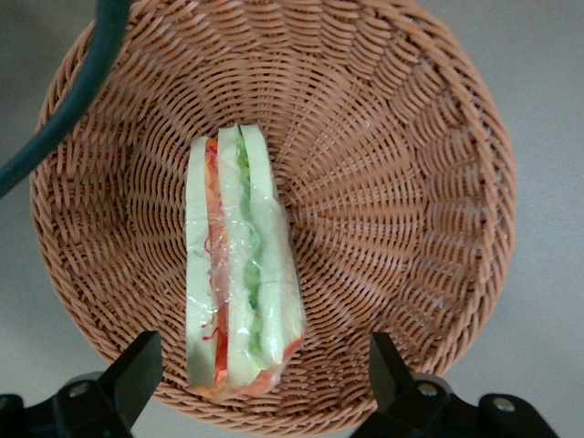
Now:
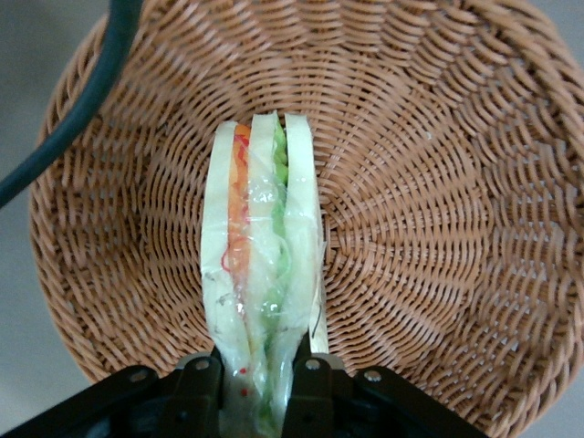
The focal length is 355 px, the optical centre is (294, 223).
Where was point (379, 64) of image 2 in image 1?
[323, 62]
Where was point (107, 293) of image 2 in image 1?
[99, 264]
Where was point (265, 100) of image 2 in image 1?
[228, 96]
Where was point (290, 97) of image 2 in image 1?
[248, 93]
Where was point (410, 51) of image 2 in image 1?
[346, 52]
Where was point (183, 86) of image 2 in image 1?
[158, 85]
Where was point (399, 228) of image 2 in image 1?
[343, 205]
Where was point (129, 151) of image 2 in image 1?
[114, 142]
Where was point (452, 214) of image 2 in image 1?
[389, 192]
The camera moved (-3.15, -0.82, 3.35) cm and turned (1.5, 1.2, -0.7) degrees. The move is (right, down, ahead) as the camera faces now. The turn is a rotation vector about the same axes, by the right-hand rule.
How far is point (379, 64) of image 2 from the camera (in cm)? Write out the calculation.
Match in image 1: (323, 62)
Lens distortion: small
Without the rotation = (323, 62) rotated by (-1.5, -1.2, 0.7) degrees = (317, 74)
Parallax in x = 317 - 379 = -62 px
Pixels from centre = 317 - 294 = 23 px
Depth = (focal length × move right - pixels from centre × move ahead) / parallax = (355 × (-3.15) - 23 × 3.35) / (-62) = (-1118.25 - 77.05) / (-62) = -1195.3 / (-62) = 19.3 cm
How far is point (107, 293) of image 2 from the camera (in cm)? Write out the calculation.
Match in image 1: (99, 264)
Lens distortion: small
Without the rotation = (99, 264) rotated by (-1.5, -1.2, 0.7) degrees = (88, 272)
Parallax in y = 272 - 293 = -21 px
Pixels from centre = 272 - 223 = 49 px
Depth = (focal length × move down - pixels from centre × move ahead) / parallax = (355 × (-0.82) - 49 × 3.35) / (-21) = (-291.1 - 164.15) / (-21) = -455.25 / (-21) = 21.7 cm
